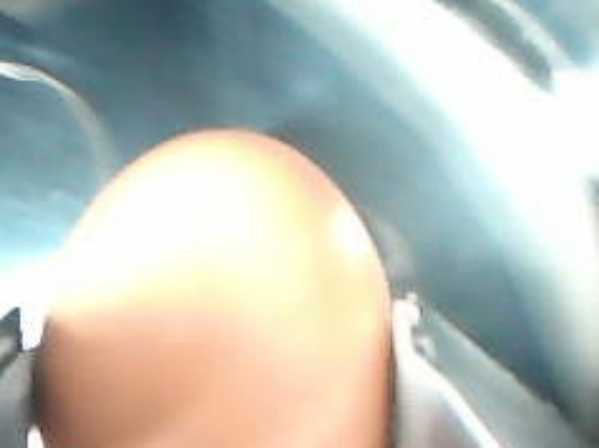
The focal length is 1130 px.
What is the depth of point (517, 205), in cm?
16.6
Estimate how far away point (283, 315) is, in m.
0.120
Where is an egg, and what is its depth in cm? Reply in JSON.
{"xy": [215, 348], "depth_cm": 11.8}
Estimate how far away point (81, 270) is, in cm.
12.5
